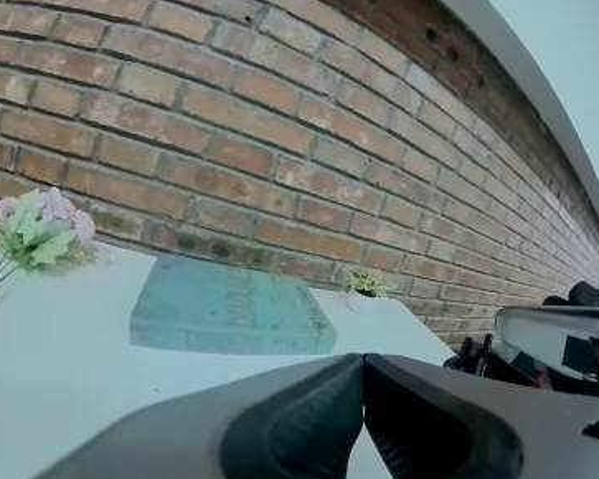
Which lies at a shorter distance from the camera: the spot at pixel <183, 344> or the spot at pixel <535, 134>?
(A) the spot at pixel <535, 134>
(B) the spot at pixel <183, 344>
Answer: (B)
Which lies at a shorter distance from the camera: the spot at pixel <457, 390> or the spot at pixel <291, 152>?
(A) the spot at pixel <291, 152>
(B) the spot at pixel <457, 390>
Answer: (B)
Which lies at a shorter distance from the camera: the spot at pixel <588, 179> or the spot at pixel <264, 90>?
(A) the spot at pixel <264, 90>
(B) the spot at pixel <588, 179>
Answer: (A)
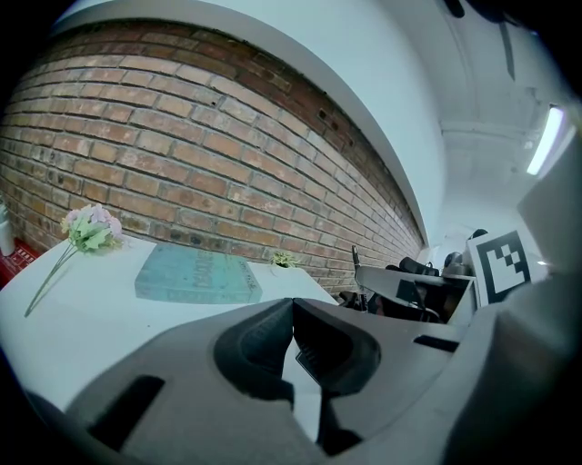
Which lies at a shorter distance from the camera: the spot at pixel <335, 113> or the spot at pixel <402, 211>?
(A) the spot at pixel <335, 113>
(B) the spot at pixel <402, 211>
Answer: (A)
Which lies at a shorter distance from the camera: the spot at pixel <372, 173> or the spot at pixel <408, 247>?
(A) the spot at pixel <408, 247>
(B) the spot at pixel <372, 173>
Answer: (B)
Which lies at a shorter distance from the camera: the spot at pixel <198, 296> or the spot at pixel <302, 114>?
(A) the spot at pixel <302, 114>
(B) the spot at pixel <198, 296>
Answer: (B)
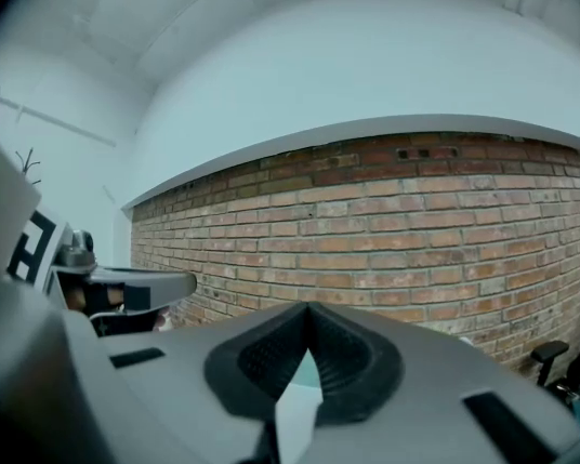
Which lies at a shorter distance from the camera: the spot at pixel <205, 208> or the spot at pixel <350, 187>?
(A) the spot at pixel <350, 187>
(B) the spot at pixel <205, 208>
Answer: (A)
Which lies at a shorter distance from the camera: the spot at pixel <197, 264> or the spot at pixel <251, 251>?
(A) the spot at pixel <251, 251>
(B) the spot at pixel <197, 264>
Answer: (A)
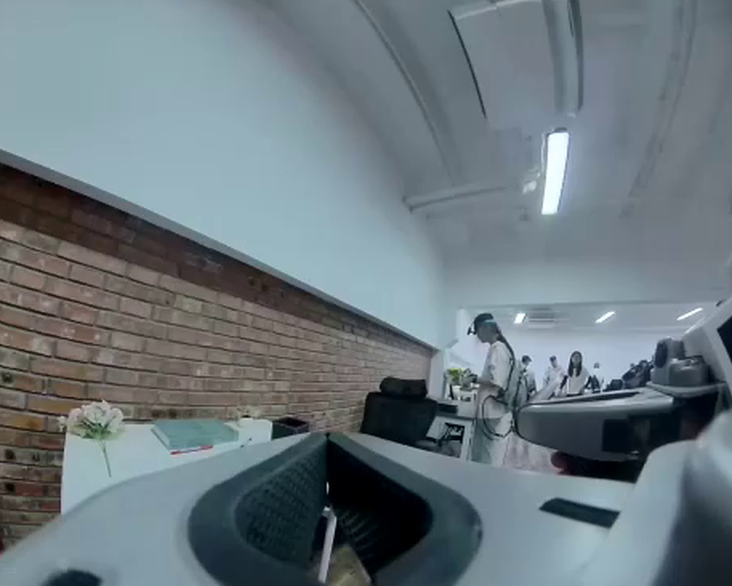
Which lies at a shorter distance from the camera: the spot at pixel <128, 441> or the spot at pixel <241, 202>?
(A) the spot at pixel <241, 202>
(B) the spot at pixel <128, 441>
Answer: (B)
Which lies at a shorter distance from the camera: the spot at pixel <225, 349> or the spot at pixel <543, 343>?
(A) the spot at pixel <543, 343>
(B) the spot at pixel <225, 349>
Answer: (B)
